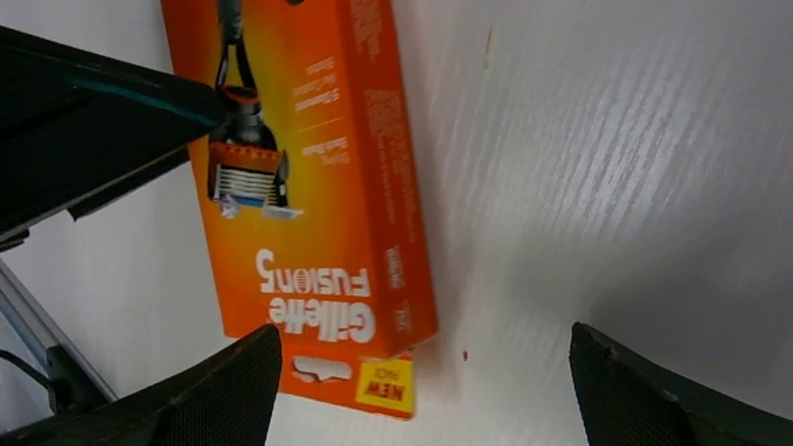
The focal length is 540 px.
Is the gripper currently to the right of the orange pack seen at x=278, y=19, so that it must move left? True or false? True
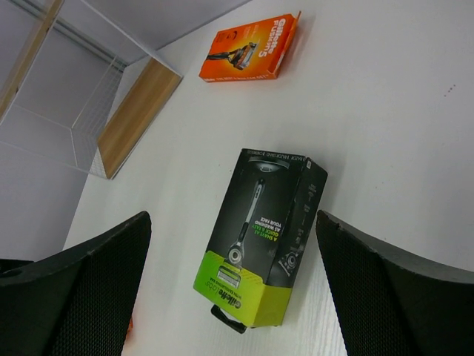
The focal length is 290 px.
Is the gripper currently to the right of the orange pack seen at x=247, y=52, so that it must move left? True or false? False
